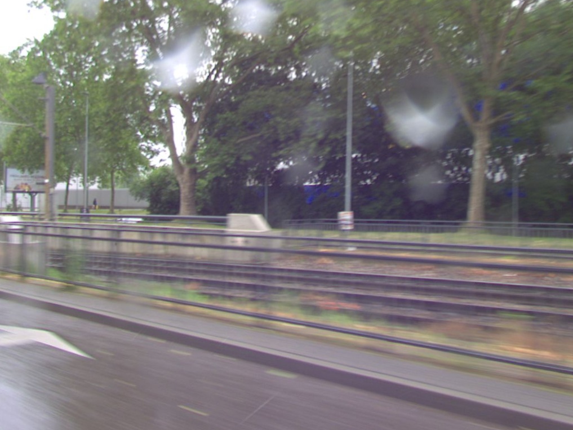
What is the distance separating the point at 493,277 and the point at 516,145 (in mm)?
22767

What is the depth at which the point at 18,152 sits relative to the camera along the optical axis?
4656 centimetres

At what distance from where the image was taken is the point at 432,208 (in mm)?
39637

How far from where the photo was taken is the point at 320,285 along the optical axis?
12.5 meters

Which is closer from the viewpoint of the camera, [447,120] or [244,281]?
[244,281]

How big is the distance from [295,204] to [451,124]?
15.2 meters

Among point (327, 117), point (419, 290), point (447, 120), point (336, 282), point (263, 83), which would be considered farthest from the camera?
point (263, 83)

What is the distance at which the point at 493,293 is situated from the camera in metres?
10.3

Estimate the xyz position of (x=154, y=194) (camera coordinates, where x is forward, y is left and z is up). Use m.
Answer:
(54.55, 12.85, 2.02)

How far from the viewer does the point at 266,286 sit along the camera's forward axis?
1281cm

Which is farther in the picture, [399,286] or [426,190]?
[426,190]

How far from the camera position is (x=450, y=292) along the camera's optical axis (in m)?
10.8

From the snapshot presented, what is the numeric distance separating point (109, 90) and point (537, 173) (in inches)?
1096

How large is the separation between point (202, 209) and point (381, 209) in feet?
65.0

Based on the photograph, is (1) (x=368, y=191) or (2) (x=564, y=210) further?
(1) (x=368, y=191)

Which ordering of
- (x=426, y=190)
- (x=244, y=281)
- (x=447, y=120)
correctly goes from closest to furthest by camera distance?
(x=244, y=281), (x=447, y=120), (x=426, y=190)

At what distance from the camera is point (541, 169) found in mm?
32536

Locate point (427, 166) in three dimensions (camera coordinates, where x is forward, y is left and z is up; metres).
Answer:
(38.60, -9.71, 3.24)

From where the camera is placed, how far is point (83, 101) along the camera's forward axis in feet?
157

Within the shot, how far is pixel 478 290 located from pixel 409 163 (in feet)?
95.0

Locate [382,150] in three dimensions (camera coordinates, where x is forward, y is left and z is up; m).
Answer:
(41.49, -7.08, 4.68)

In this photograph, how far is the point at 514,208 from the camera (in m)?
35.3

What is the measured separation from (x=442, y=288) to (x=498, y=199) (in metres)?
31.5
